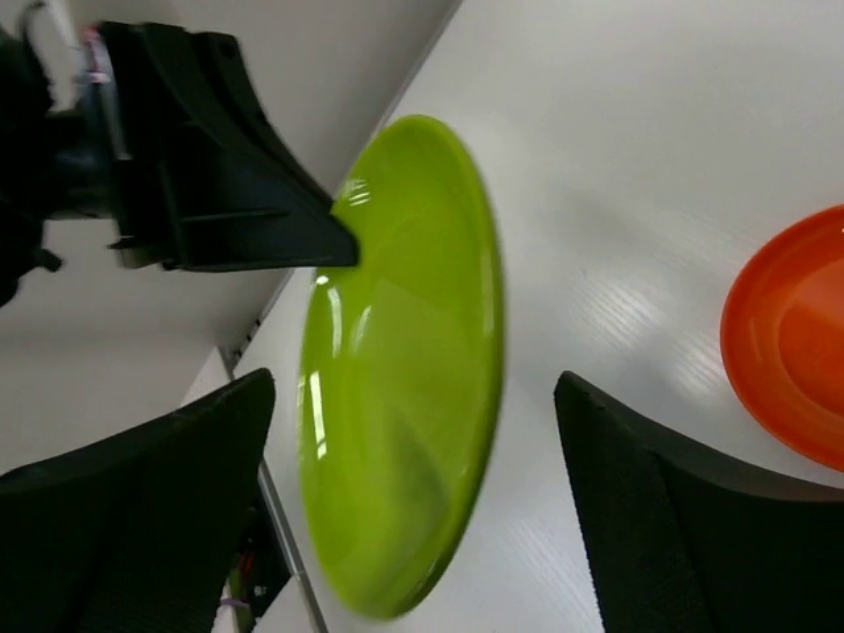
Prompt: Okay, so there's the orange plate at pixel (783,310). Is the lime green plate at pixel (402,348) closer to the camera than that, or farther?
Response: Closer

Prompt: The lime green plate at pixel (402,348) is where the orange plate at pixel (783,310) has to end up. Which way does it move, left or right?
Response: Left

